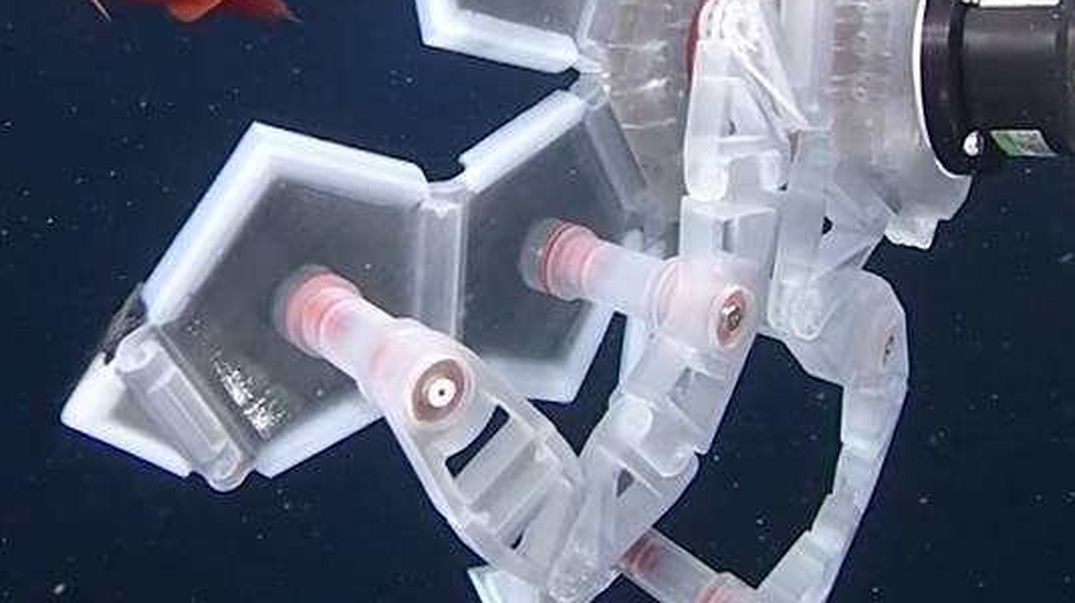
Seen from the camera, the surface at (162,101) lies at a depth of 114.1 cm.
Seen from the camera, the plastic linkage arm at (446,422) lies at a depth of 91.3 cm.
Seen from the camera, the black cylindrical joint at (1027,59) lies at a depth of 96.8 cm.
